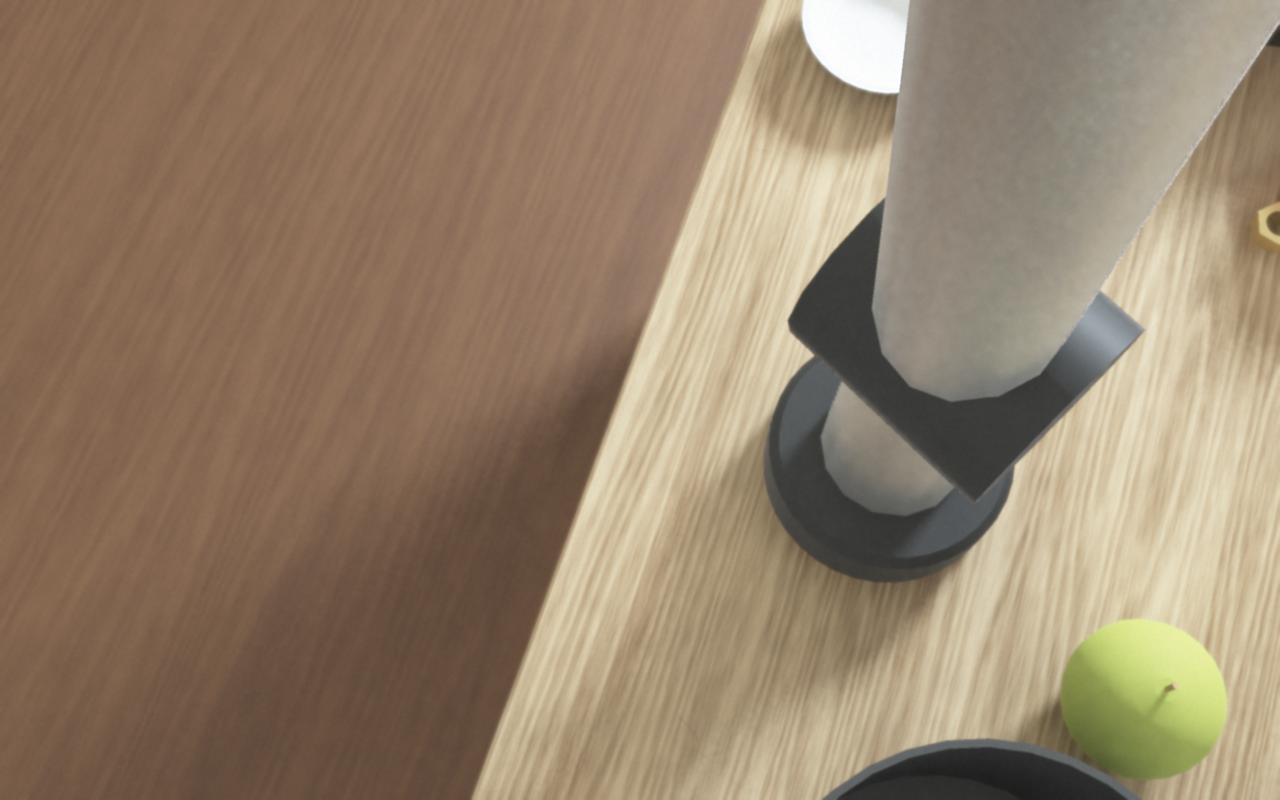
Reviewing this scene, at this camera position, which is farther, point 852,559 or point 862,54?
point 862,54

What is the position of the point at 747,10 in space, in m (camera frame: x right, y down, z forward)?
(0.121, -0.437, 1.668)

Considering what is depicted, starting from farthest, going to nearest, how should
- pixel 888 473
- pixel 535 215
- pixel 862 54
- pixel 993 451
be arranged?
1. pixel 535 215
2. pixel 862 54
3. pixel 888 473
4. pixel 993 451

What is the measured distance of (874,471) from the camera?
0.57 m

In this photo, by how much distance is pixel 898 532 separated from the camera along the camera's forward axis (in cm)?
60.8

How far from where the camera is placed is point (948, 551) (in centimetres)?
60.7

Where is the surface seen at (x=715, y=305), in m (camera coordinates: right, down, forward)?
(0.034, -0.043, 0.677)

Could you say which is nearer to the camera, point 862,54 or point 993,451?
point 993,451

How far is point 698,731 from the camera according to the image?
0.62 meters

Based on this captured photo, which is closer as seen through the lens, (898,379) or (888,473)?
(898,379)

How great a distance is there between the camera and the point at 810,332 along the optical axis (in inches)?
19.31

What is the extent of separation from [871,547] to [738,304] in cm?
13.5

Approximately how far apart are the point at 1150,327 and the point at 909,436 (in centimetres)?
24.4

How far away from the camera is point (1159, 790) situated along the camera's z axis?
611 mm

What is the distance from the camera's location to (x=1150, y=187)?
0.28 metres

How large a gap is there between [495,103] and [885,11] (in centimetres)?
95.5

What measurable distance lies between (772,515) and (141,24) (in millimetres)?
1269

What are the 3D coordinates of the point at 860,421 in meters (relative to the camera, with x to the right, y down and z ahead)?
(0.081, 0.008, 0.543)

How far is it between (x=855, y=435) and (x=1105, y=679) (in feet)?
0.45

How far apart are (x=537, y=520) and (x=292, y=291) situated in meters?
0.36

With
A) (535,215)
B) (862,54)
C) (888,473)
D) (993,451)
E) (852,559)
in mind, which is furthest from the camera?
(535,215)

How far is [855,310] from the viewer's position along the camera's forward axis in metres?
0.47

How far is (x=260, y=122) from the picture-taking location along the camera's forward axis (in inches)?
63.65
